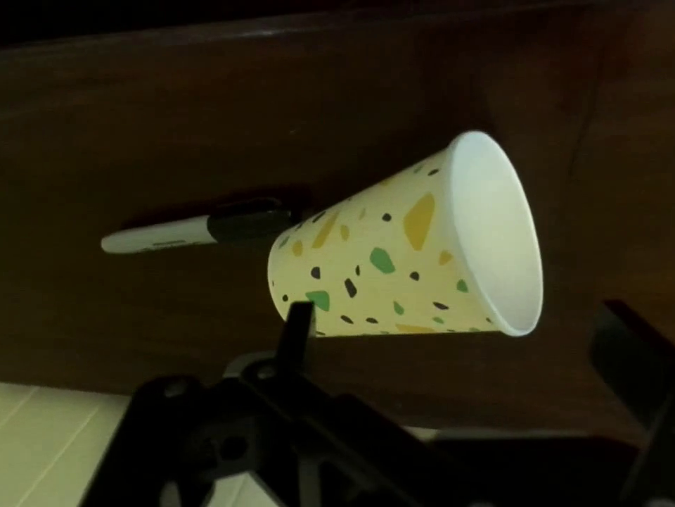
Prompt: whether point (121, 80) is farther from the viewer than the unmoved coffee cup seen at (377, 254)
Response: Yep.

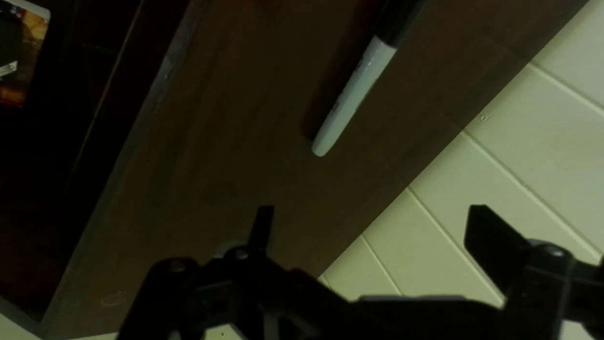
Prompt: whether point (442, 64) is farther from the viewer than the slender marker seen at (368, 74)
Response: Yep.

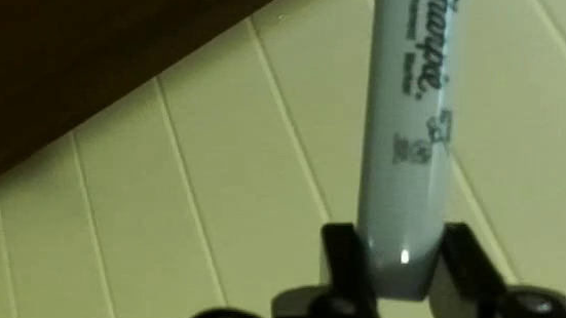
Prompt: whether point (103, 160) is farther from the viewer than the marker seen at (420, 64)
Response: Yep.

